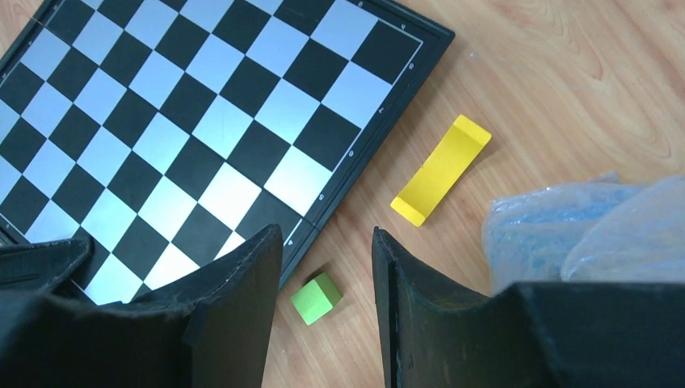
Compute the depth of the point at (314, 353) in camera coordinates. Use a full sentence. From the viewpoint of this photo, the point at (314, 353) is 275 millimeters away.
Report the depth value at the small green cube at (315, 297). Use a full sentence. The small green cube at (315, 297) appears at a camera distance of 250 millimeters.
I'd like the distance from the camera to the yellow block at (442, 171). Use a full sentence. The yellow block at (442, 171) lies at roughly 239 millimeters from the camera.
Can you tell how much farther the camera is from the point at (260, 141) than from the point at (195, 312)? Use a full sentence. Compared with the point at (195, 312), the point at (260, 141) is farther from the lens by 184 millimeters.
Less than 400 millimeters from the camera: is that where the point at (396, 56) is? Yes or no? yes
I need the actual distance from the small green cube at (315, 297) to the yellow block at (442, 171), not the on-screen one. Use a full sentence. Between the small green cube at (315, 297) and the yellow block at (442, 171), the distance is 126 millimeters.
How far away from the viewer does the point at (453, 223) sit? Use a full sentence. The camera sees the point at (453, 223) at a depth of 246 millimeters.
